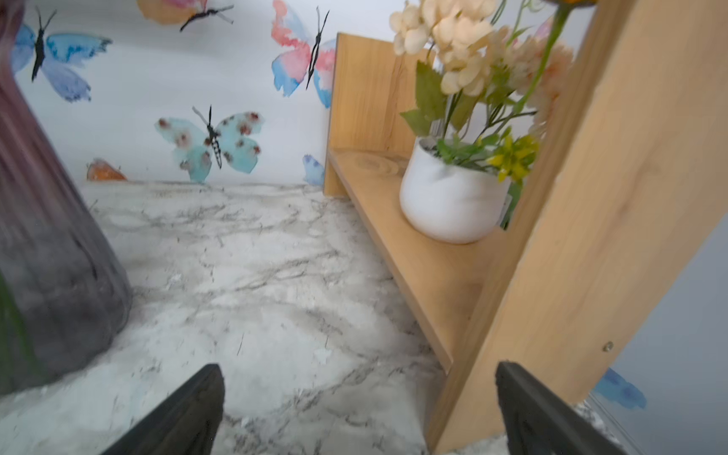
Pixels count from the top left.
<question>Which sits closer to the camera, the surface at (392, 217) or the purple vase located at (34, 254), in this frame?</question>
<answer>That's the purple vase located at (34, 254).</answer>
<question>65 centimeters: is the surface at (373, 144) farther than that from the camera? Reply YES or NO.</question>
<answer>NO</answer>
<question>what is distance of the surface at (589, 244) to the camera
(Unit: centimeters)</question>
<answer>Maybe 13.8 centimeters.</answer>
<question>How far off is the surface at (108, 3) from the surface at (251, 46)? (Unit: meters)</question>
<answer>About 0.166 meters.</answer>
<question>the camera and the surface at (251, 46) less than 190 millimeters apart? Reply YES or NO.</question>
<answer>NO</answer>
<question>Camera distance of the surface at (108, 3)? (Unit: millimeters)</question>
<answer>I'd estimate 327 millimeters.</answer>
